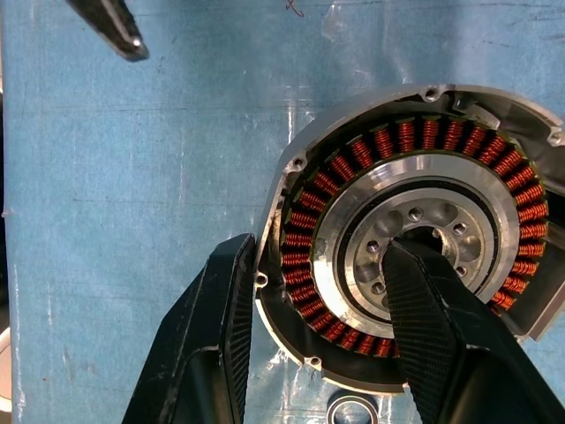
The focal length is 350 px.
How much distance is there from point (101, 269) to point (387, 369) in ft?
0.368

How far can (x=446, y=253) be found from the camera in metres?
0.096

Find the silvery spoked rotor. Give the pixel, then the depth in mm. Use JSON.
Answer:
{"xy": [353, 213], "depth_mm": 91}

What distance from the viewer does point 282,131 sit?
0.412 feet

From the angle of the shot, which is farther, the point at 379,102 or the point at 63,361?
the point at 63,361

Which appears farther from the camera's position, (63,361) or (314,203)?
(63,361)

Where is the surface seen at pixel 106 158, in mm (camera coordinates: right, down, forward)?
(-67, -22, 136)

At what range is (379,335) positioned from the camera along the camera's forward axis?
103 millimetres

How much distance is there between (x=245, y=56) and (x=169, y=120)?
0.037 m

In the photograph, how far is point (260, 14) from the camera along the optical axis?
0.124 m

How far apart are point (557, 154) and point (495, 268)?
0.033m

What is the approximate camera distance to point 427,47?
0.117 metres

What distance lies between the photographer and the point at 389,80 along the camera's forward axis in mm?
119

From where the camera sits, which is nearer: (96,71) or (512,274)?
(512,274)

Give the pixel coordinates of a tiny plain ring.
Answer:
[351, 410]

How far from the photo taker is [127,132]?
0.134 metres

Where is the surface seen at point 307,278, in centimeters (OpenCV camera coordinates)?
(0.9, 1.8, 10.0)

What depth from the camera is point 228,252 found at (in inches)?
3.52

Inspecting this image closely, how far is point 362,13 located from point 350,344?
11.0 centimetres
